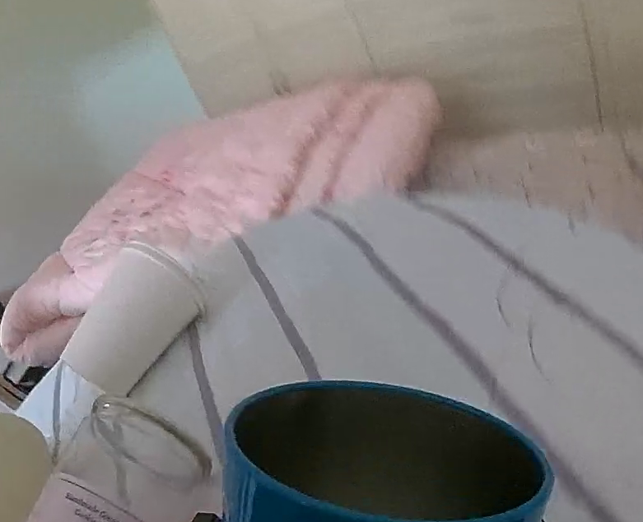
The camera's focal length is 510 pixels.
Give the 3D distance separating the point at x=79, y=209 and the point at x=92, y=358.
About 2.55 m.

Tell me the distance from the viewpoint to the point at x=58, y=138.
About 2.42 m.

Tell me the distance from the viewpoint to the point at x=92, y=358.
About 0.30 m.

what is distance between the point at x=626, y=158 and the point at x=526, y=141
About 0.32 m.

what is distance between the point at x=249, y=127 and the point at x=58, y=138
About 1.59 m.

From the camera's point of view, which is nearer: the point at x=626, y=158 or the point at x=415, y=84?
The point at x=626, y=158.

